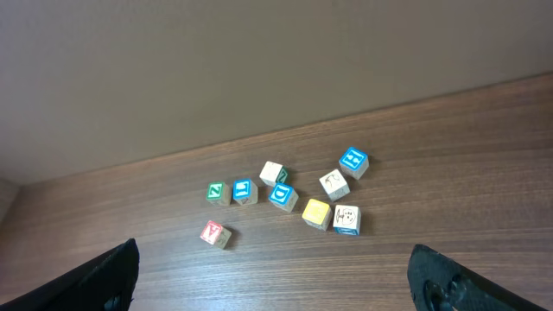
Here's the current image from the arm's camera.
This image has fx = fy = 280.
Input: Tell me the along-axis distance from the gripper's tips to the green-edged neighbour cube at pixel (219, 193). Measure in millimetres.
Output: 322 mm
Input: What's the horizontal offset of the green-edged neighbour cube at pixel (219, 193) from the tool tip in this view, in millimetres?
Output: left 91 mm
